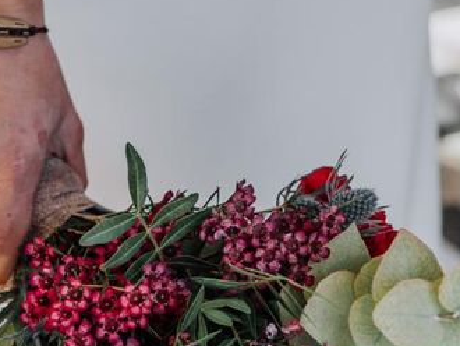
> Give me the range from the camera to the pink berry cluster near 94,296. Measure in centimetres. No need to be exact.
105
